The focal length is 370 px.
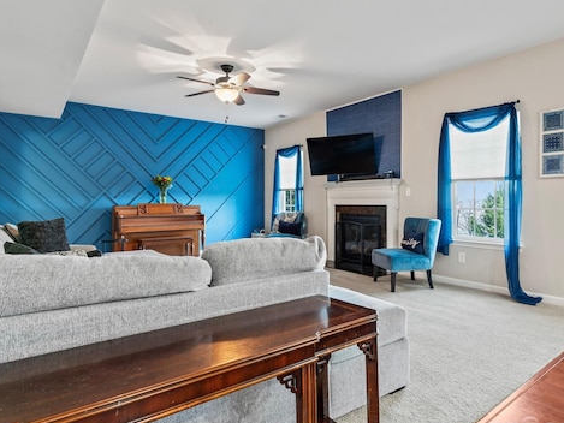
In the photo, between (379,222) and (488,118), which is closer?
(488,118)

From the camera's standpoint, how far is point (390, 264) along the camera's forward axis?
4012 millimetres

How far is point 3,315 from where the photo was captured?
3.54 feet

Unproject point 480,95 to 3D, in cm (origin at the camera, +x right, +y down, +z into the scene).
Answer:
(226, -132, 398)

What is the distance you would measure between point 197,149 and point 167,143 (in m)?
0.54

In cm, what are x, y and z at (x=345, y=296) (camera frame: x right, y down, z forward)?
(38, 50, 215)

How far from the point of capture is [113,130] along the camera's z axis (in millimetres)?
6298

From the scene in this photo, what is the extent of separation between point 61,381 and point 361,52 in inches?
147

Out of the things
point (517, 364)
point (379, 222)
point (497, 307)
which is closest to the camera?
point (517, 364)

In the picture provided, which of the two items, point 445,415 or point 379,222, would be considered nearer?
point 445,415

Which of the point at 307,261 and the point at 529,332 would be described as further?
the point at 529,332

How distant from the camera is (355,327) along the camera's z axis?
4.10ft

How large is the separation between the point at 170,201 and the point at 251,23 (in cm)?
422

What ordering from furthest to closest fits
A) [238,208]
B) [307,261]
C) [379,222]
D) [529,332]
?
[238,208]
[379,222]
[529,332]
[307,261]

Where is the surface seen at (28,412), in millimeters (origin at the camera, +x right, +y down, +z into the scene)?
(-481, 385, 754)

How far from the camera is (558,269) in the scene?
11.1ft

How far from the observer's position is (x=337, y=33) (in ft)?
10.8

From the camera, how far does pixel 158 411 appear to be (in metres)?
0.86

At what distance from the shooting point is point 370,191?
5.26 metres

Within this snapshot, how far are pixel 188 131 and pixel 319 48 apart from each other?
3.87m

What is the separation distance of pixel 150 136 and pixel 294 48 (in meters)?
3.76

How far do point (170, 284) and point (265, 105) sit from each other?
4947 millimetres

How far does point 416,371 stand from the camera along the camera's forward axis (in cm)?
220
